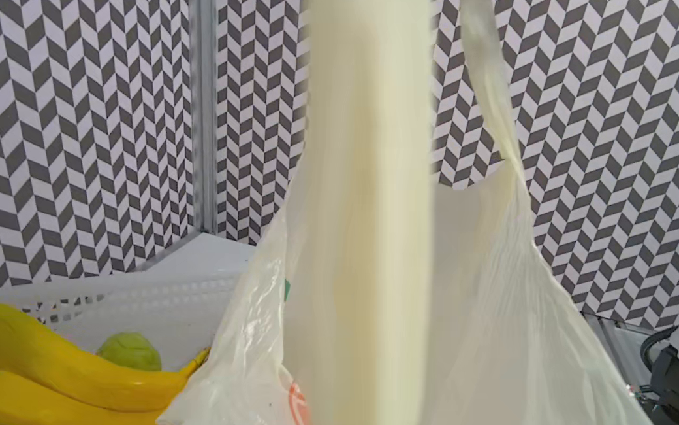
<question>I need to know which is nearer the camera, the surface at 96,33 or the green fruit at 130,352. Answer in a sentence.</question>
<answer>I'd say the green fruit at 130,352.</answer>
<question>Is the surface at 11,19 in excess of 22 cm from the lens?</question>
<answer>Yes.</answer>
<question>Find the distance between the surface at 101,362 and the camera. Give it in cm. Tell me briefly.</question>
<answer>Maybe 37.8 cm.</answer>
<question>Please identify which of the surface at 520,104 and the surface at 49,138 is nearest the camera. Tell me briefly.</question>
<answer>The surface at 49,138, I think.</answer>
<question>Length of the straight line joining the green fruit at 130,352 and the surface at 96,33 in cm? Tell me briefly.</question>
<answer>About 38.3 cm apart.</answer>
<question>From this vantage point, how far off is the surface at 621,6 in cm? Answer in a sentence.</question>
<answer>The surface at 621,6 sits about 62.1 cm away.</answer>
